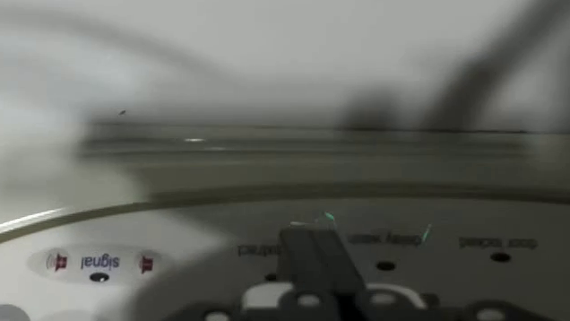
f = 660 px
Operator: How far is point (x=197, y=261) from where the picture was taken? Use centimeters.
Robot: 20.9 cm
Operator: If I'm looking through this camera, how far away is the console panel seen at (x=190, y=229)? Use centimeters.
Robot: 21.5 cm
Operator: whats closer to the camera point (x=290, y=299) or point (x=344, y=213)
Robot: point (x=290, y=299)
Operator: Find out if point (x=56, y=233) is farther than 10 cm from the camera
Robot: yes
